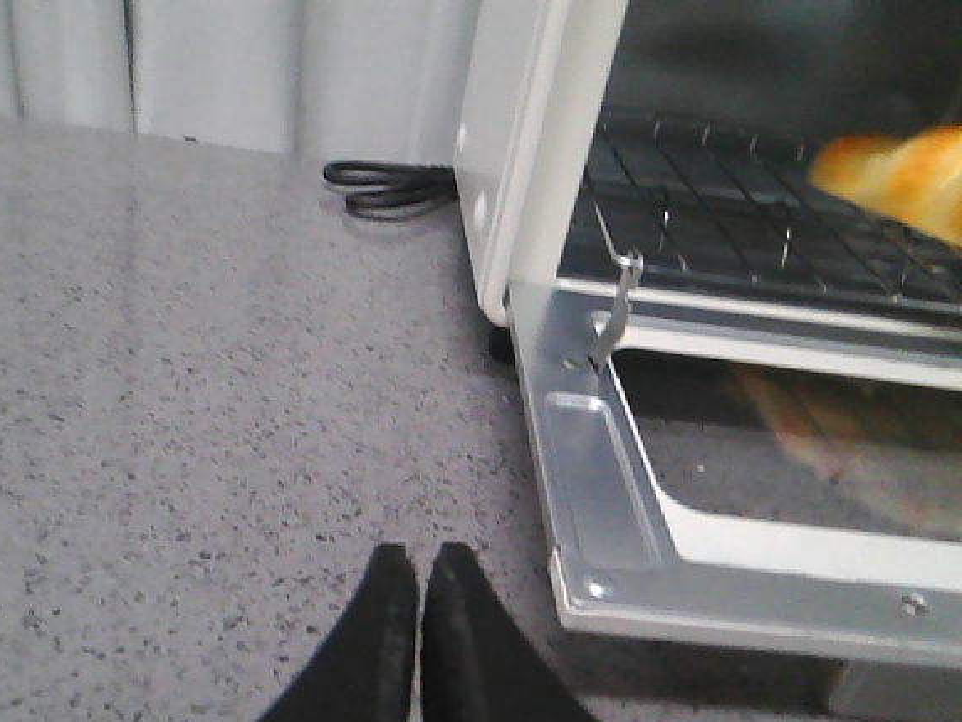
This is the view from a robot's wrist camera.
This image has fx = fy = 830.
[request] Looking at the image, how far left or right of the fingertips is the bread located at (895,170)? No need to be exact. Spell it out.
[reply] Eighteen centimetres right.
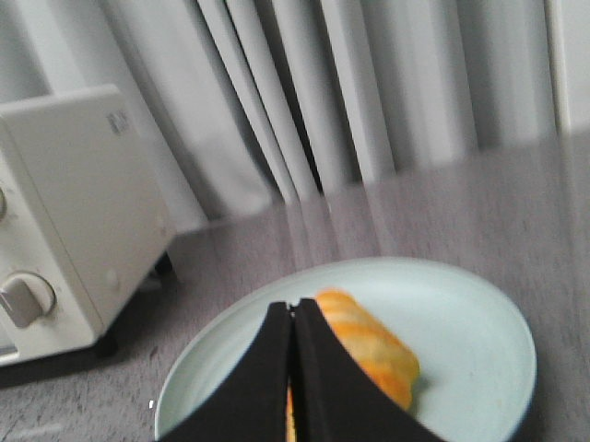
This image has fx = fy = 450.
[request] Looking at the image, how far left or right of the fingertips is the golden-orange bread? No need to be exact. Spell it out.
[reply] Four centimetres right.
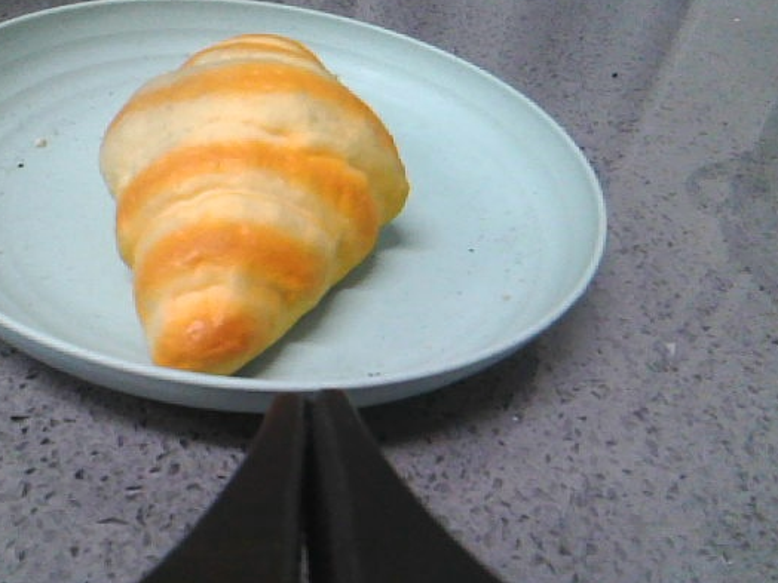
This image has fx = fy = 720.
[request] Looking at the image, how far left or right of the fingertips is the pale green plate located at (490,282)? No need to be exact. Spell it out.
[reply] Five centimetres right.
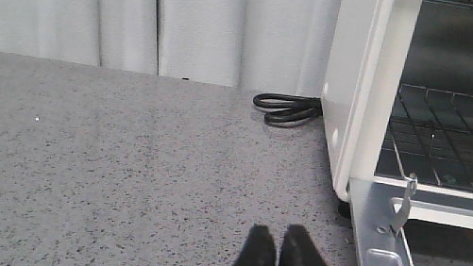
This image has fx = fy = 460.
[request] Looking at the image, how far left or right of the fingertips is the oven located at (360,89)? No need to be exact. Spell it out.
[reply] Six centimetres right.
